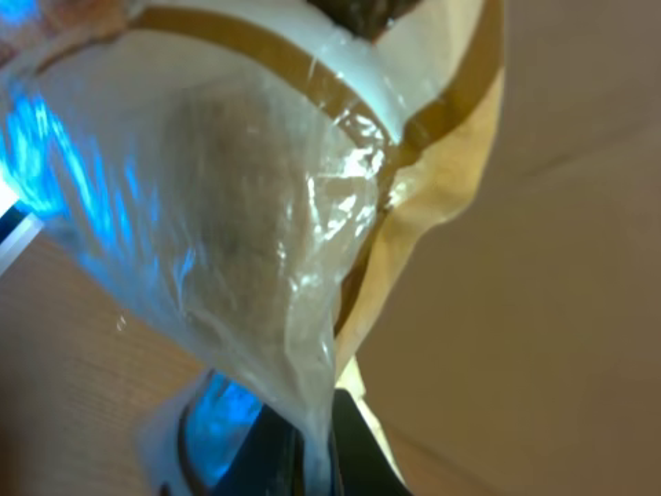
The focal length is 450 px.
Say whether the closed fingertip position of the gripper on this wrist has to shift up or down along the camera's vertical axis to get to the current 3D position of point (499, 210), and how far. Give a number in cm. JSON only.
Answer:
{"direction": "up", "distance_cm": 5.4}

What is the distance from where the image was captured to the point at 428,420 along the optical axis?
428mm

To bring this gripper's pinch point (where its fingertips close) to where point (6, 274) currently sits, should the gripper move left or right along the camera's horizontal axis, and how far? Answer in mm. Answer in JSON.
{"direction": "left", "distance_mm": 173}

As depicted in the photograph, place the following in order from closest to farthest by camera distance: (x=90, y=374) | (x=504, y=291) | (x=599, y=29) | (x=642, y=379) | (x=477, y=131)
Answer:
(x=599, y=29)
(x=477, y=131)
(x=90, y=374)
(x=504, y=291)
(x=642, y=379)

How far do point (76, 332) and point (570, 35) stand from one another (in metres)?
0.282

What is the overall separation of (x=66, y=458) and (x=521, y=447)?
1.330 ft

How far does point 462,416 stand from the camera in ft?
1.363

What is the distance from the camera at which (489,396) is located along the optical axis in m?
0.381

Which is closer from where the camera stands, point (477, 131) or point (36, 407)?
point (477, 131)

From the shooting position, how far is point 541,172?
0.214 meters

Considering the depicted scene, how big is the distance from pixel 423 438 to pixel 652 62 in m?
0.389

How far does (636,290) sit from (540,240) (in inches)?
2.99

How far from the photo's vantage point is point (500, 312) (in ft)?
0.968

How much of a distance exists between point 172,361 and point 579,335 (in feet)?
0.895

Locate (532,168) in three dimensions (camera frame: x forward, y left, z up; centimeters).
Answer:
(21.3, -9.6, 3.8)

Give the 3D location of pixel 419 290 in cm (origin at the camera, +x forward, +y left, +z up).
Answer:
(28.6, -5.7, -2.7)

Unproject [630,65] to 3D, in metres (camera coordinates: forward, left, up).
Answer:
(0.174, -0.117, 0.071)

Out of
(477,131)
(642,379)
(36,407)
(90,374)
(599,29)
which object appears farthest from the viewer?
(642,379)

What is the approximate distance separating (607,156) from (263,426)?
0.662ft

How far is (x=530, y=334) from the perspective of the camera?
31.0cm

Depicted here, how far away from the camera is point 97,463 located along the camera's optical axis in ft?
0.764

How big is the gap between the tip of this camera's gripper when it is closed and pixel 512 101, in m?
0.157

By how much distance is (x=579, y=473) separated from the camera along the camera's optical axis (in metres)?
0.471

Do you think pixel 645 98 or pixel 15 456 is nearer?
pixel 645 98

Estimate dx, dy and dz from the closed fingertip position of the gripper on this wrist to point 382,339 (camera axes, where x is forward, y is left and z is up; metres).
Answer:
(0.241, -0.040, -0.034)

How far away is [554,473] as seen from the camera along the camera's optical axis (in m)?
0.478
